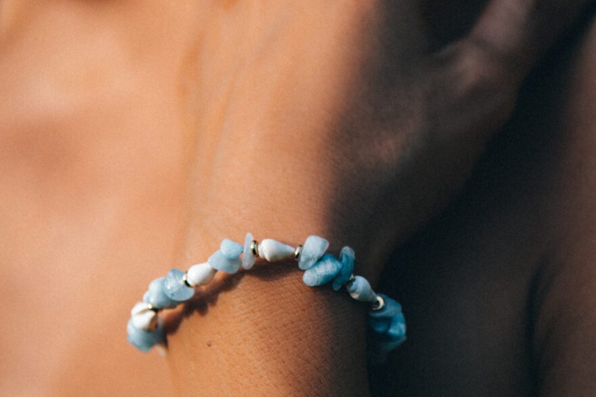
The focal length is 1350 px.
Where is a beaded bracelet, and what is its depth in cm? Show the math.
Position in the image: (245, 261)
Endpoints: (144, 295), (394, 301)
Size in pixels = sqrt((394 - 144)^2 + (301 - 295)^2) = 250 px
True size ≈ 6.8 cm
Distance = focal length * true size / size in pixels = 1350 * 6.8 / 250 = 36.7 cm
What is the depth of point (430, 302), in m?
0.389
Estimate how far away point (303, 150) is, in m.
0.374
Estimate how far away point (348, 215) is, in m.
0.371
